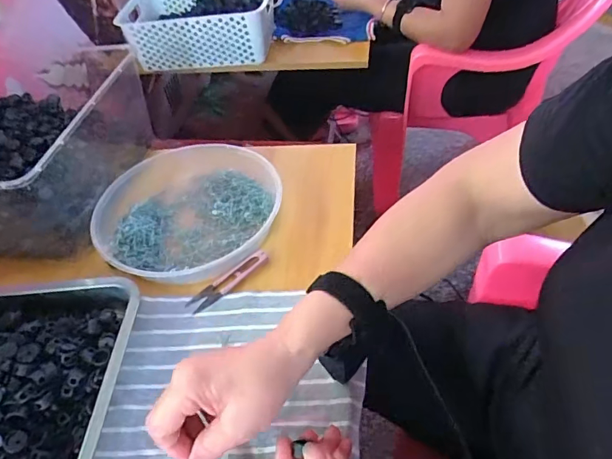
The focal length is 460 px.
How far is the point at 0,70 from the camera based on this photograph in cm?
75.9

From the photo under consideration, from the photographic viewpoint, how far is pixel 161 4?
104.2cm

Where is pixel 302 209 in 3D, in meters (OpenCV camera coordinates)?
(-0.005, -0.028, 0.645)

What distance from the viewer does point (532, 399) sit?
467 millimetres

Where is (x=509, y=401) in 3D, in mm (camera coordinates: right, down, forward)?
(210, 177, 477)

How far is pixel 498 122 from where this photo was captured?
1093 mm

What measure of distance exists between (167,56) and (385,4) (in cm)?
45.4

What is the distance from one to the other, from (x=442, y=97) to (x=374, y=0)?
25.0 centimetres

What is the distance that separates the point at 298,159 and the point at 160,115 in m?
0.97

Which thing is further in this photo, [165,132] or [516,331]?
[165,132]

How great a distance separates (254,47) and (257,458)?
0.78 metres

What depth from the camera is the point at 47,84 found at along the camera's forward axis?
2.892 ft

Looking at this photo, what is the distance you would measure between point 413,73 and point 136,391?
79.2 cm

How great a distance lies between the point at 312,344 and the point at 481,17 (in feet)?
2.53

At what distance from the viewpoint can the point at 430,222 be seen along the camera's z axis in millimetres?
379

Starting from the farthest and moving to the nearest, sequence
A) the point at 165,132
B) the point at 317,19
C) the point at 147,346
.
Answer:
1. the point at 165,132
2. the point at 317,19
3. the point at 147,346

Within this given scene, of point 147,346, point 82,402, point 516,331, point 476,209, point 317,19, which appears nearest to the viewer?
point 476,209

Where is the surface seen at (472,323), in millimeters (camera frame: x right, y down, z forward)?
(206, 116, 573)

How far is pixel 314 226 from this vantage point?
636 millimetres

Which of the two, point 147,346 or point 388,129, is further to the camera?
point 388,129

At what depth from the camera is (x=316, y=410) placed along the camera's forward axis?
40.7cm

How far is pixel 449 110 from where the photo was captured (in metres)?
1.04

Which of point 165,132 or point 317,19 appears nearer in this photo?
point 317,19
